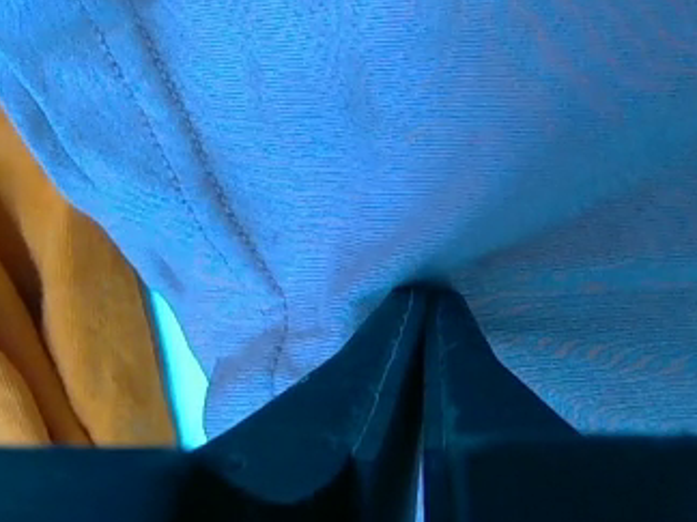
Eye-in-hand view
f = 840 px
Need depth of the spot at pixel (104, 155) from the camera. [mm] It's about 142 mm away.
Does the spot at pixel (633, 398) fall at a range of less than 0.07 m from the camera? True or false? false
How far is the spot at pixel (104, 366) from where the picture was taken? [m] The camera is 0.177 m from the spot at pixel (104, 366).
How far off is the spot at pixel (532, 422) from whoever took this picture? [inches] Roughly 3.4 in from the viewpoint.
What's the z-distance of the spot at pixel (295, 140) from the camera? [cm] That's 13.2 cm.
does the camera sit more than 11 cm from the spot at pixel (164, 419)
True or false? true
